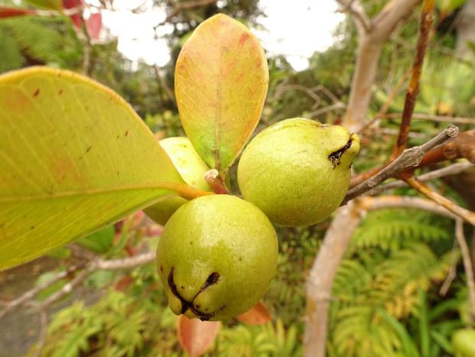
Query: Which one is less deep in the scene, the large green leaf seen at <221, 87> or the green guava fruit seen at <216, 257>?
Result: The green guava fruit.
Query: Guess how far the fruit calyx seen at <191, 304> is from the lens.
Result: 10.3 cm.
Query: the point at <265, 140> or the point at <63, 153> nearer to camera
Result: The point at <63, 153>.
Query: Compute the depth of the point at <92, 135> in camera coordinates.
Result: 8.1 cm.
Query: I want to know how far the point at <99, 90> is from the camera.
Result: 8.0 cm.
